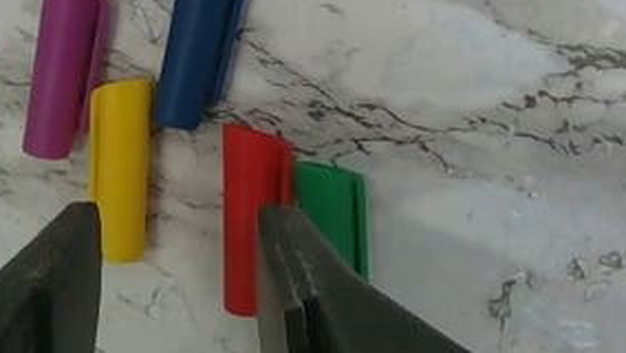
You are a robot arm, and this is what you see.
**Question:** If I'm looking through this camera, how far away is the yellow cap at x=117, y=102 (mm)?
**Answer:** The camera is separated from the yellow cap at x=117, y=102 by 190 mm.

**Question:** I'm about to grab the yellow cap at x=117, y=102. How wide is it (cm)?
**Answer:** To fit around the yellow cap at x=117, y=102, the fingers should spread 1.2 cm.

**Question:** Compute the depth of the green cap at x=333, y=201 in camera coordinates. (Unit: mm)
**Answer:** The camera sees the green cap at x=333, y=201 at a depth of 184 mm.

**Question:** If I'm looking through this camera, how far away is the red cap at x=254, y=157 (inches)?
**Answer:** The red cap at x=254, y=157 sits 7.3 in from the camera.

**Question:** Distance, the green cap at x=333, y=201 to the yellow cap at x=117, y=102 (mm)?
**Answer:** Measured point to point, the green cap at x=333, y=201 and the yellow cap at x=117, y=102 are 51 mm apart.

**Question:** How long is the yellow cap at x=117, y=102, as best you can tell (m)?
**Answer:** The longest measurement of the yellow cap at x=117, y=102 is around 0.040 m.

